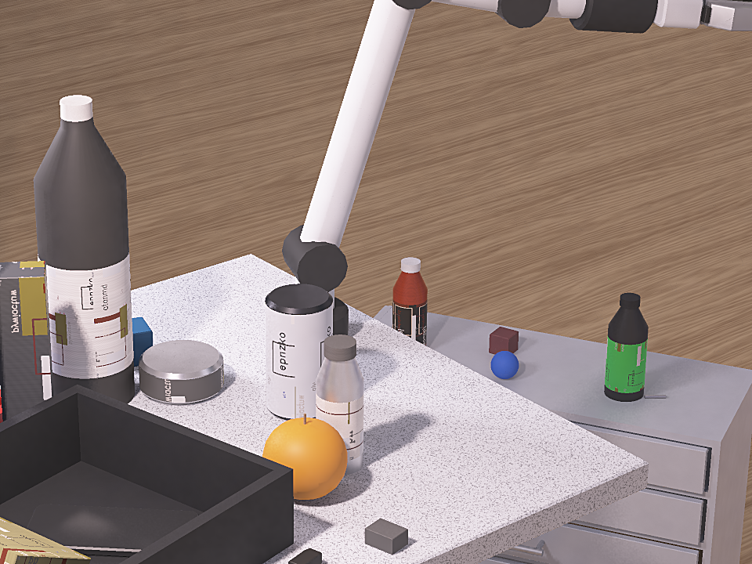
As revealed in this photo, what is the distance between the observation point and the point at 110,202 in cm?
197.9

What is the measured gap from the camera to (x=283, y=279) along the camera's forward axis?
92.88 inches

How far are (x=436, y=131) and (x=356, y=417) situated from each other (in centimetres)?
355.8

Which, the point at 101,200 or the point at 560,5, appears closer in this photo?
the point at 101,200

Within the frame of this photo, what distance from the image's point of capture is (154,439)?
6.203 feet

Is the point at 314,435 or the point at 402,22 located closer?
the point at 314,435

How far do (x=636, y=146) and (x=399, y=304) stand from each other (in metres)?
2.287

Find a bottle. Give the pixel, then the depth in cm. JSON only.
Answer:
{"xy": [342, 395], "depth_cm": 191.8}

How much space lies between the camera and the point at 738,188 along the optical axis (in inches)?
201.11

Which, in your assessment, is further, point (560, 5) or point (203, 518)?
point (560, 5)

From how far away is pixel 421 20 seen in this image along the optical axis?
6.344m

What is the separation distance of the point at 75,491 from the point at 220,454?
0.160 meters

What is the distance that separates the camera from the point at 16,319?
191.1cm

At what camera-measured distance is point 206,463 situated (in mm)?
1858

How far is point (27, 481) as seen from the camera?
1912 mm

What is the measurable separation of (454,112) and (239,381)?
3527 millimetres

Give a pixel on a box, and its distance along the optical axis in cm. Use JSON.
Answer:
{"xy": [24, 337], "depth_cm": 191.9}

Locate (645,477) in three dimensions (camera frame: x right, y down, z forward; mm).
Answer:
(256, 186, 1987)

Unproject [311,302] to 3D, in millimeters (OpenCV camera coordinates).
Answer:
(-62, 20, 2011)
